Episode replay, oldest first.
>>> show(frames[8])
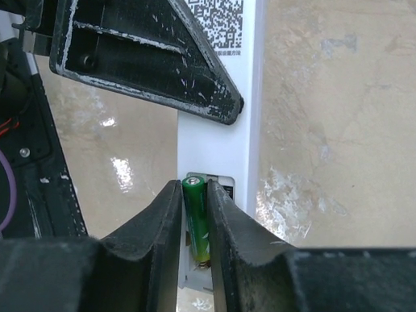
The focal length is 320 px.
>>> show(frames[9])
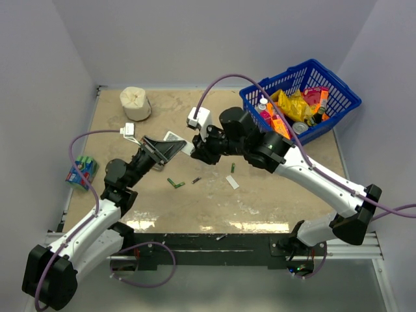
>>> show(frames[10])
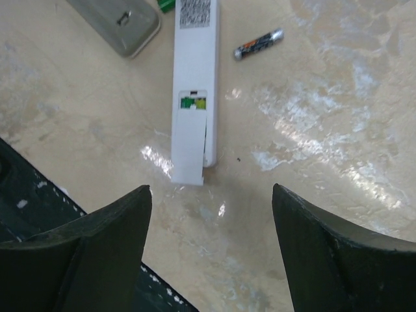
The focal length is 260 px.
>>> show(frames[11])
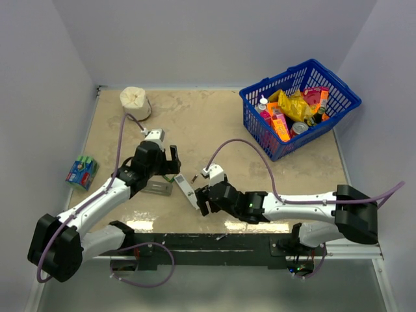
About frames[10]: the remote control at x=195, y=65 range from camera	20.7 centimetres
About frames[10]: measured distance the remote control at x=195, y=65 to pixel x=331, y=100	11.5 centimetres
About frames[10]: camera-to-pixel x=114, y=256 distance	9.5 centimetres
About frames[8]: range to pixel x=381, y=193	43.2 centimetres
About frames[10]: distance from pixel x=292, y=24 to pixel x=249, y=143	10.7 centimetres
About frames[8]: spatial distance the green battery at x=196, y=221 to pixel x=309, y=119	35.2 centimetres
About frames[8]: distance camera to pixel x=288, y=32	47.6 centimetres
